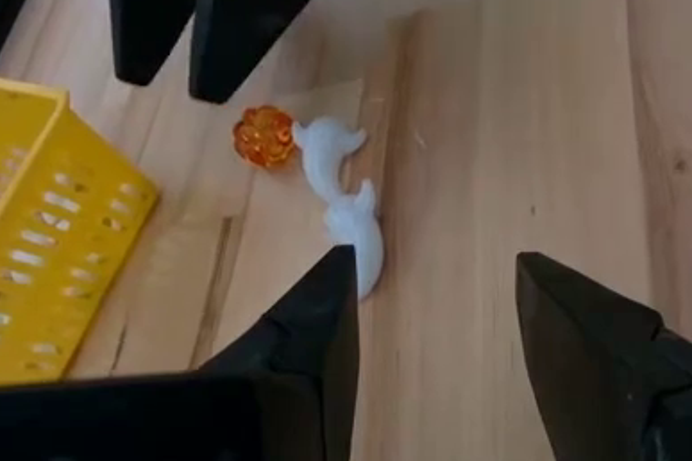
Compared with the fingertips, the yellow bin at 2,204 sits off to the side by 139 mm left.
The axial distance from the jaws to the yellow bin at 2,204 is 69 mm.
